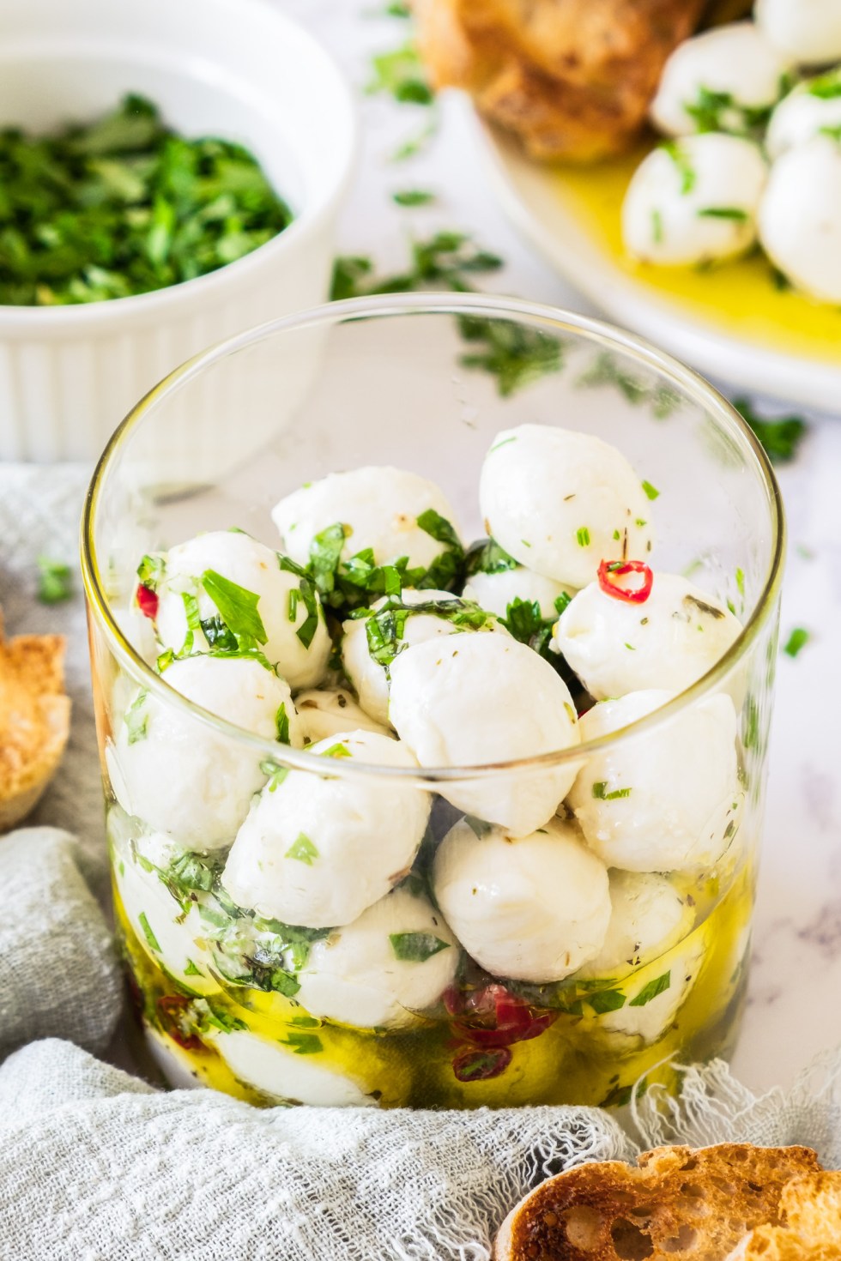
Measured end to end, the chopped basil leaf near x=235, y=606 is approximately 0.012 m.
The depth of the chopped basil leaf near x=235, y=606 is 0.284 m.
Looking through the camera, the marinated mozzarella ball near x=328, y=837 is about 0.256 m away.
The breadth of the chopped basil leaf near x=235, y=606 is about 0.005 m.
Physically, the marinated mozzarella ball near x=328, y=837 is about 0.026 m in length.
